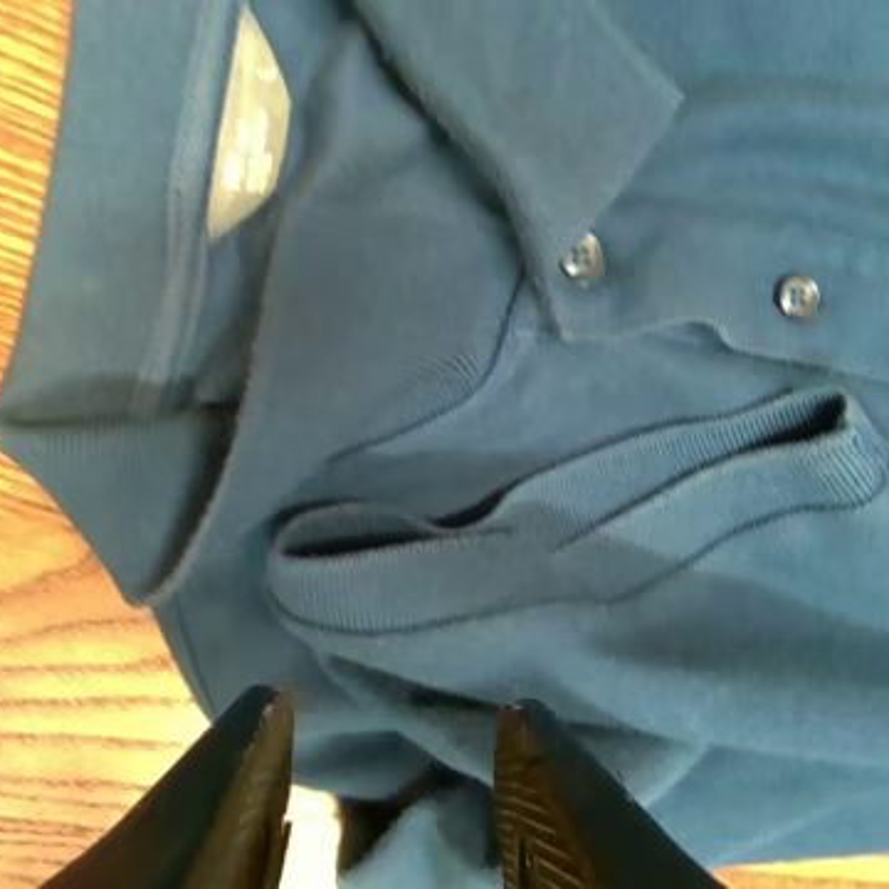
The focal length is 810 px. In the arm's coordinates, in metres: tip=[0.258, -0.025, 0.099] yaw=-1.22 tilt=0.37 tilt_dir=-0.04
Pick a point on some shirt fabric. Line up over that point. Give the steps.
Shirt fabric: at (465, 482)
Spot straight below the gripper: (343, 564)
Offset right in the picture ~ 0.032 m
Offset up in the picture ~ 0.013 m
Picture right, in the arm's axes = (cos(yaw), sin(yaw)) = (cos(-1.22), sin(-1.22)) = (0.344, -0.939)
Picture up, in the arm's axes = (-sin(yaw), cos(yaw)) = (0.939, 0.344)
Move = offset right * picture right + offset up * picture up = 0.032 * (0.344, -0.939) + 0.013 * (0.939, 0.344) = (0.023, -0.026) m
New position = tip + move = (0.258, -0.025) + (0.023, -0.026) = (0.281, -0.051) m
Length of the move = sqrt(0.023**2 + (-0.026)**2) = 0.035 m
Lined up before moving (within 0.02 m)? 0.035 >= 0.02, so no
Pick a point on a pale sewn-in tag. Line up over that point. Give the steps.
Pale sewn-in tag: at (253, 137)
Spot straight below the gripper: (343, 564)
Offset right in the picture ~ -0.019 m
Offset up in the picture ~ 0.092 m
Picture right, in the arm's axes = (cos(yaw), sin(yaw)) = (cos(-1.22), sin(-1.22)) = (0.344, -0.939)
Picture up, in the arm's axes = (-sin(yaw), cos(yaw)) = (0.939, 0.344)
Move = offset right * picture right + offset up * picture up = -0.019 * (0.344, -0.939) + 0.092 * (0.939, 0.344) = (0.080, 0.049) m
New position = tip + move = (0.258, -0.025) + (0.080, 0.049) = (0.338, 0.024) m
Length of the move = sqrt(0.080**2 + 0.049**2) = 0.094 m
Lined up before moving (within 0.02 m)? 0.094 >= 0.02, so no
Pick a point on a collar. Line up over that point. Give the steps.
Collar: at (554, 100)
Spot straight below the gripper: (343, 564)
Offset right in the picture ~ 0.048 m
Offset up in the picture ~ 0.102 m
Picture right, in the arm's axes = (cos(yaw), sin(yaw)) = (cos(-1.22), sin(-1.22)) = (0.344, -0.939)
Picture up, in the arm's axes = (-sin(yaw), cos(yaw)) = (0.939, 0.344)
Move = offset right * picture right + offset up * picture up = 0.048 * (0.344, -0.939) + 0.102 * (0.939, 0.344) = (0.112, -0.010) m
New position = tip + move = (0.258, -0.025) + (0.112, -0.010) = (0.370, -0.035) m
Length of the move = sqrt(0.112**2 + (-0.010)**2) = 0.112 m
Lined up before moving (within 0.02 m)? 0.112 >= 0.02, so no
